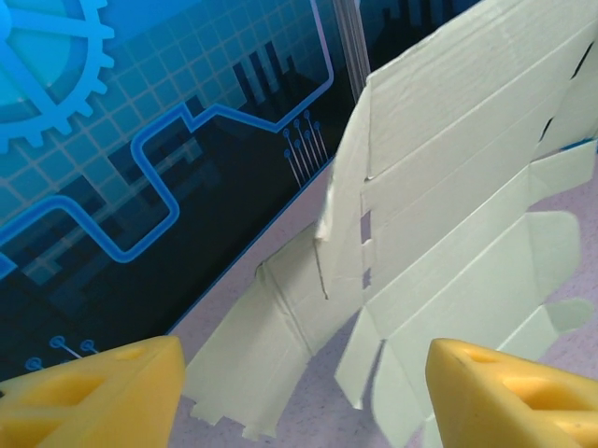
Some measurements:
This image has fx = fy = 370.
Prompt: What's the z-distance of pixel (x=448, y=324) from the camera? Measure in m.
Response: The camera is 0.257 m from pixel (x=448, y=324).

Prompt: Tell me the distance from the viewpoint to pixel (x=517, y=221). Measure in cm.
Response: I'd estimate 25.8 cm.

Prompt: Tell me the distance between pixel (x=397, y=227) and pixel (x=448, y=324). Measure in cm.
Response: My estimate is 12.2 cm.

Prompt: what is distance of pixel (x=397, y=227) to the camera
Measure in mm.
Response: Its depth is about 176 mm.

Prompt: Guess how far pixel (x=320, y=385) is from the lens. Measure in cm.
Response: The depth is 48.0 cm.

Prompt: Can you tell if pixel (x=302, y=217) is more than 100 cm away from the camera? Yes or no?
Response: no

